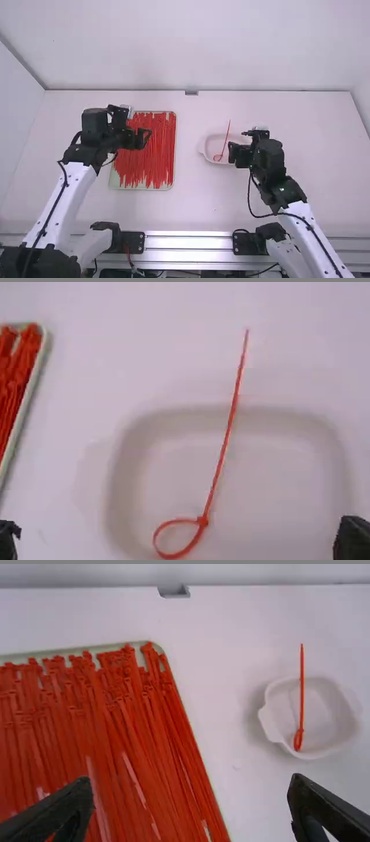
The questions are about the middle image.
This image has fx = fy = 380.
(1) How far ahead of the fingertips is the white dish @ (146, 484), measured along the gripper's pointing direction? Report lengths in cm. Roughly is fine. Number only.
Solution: 19
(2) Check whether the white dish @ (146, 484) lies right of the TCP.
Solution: No
